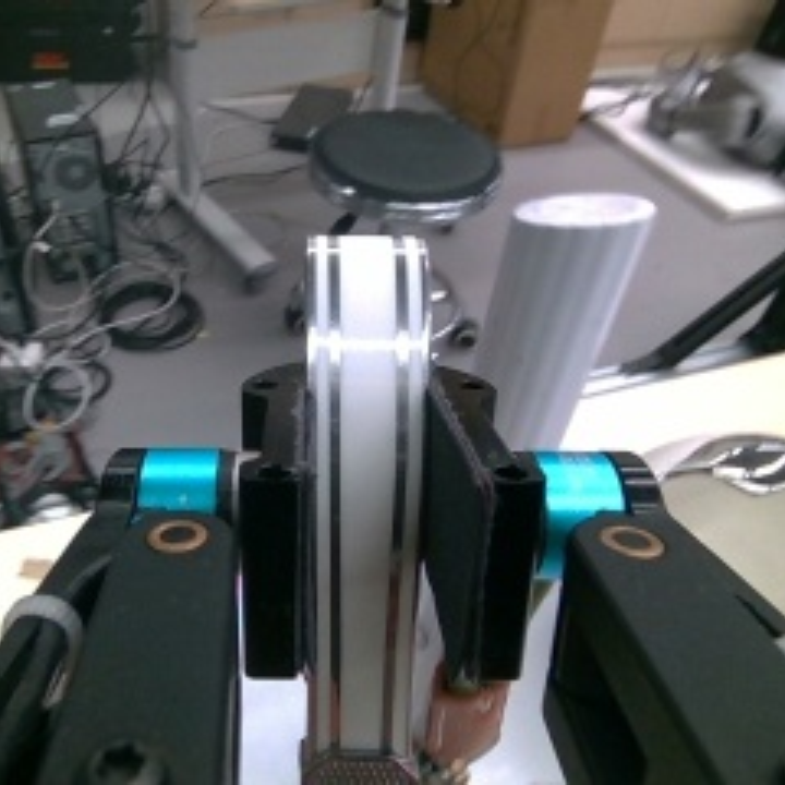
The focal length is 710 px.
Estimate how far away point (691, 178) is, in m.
2.076
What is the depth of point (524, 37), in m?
2.018
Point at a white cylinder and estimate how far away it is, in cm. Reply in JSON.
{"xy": [577, 237], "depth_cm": 10.5}
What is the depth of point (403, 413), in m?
0.087
